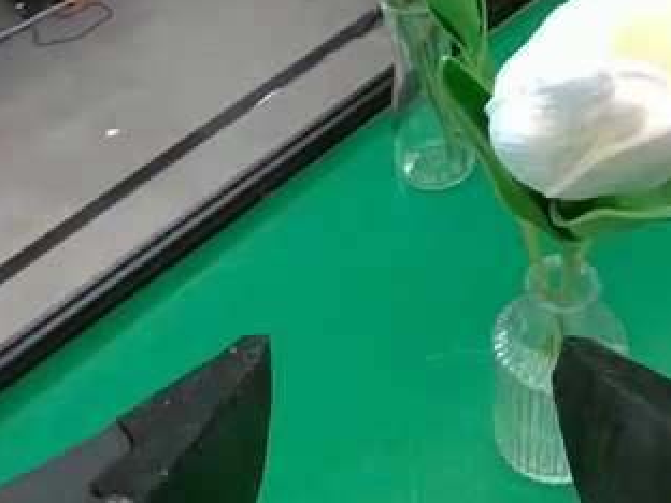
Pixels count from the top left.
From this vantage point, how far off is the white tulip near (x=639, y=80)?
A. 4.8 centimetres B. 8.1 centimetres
B
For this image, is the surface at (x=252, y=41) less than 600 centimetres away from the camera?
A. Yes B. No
A
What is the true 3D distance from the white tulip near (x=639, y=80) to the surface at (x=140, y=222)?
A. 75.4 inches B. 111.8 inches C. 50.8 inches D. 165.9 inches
A
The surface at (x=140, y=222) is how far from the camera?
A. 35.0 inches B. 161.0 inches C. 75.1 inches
C
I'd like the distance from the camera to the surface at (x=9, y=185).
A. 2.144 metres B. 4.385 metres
A
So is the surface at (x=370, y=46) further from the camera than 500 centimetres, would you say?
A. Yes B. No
B
